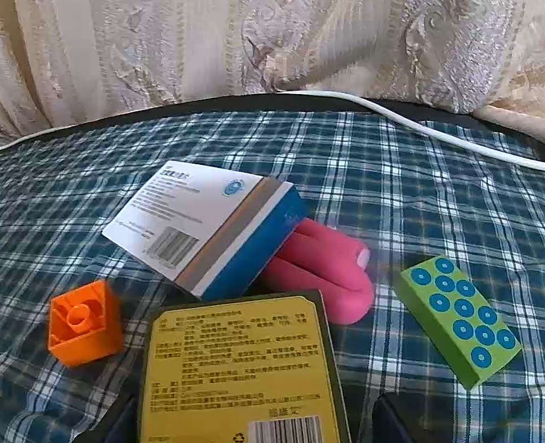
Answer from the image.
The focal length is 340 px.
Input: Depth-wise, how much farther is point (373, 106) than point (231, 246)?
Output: 17.2 cm
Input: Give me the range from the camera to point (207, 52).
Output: 33.9 cm
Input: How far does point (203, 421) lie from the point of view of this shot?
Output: 8.5 cm
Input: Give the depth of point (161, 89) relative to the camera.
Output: 39.1 cm
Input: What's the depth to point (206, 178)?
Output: 17.3 cm
